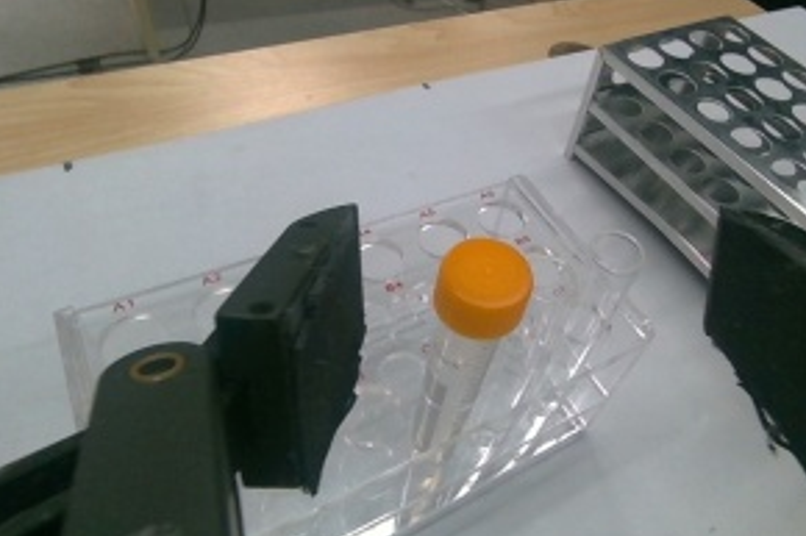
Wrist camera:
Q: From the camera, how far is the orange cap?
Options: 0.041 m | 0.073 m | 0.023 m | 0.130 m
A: 0.130 m
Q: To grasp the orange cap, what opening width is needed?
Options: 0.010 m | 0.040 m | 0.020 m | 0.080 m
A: 0.020 m
